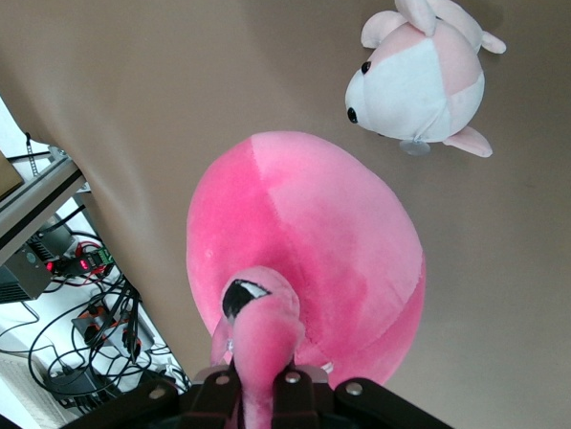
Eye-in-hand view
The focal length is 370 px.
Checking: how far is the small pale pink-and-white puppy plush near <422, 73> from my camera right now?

28.8 centimetres

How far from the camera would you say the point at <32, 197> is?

45.2 centimetres

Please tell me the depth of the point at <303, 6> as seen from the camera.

40.3 centimetres

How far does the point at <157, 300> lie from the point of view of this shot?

70.8 centimetres

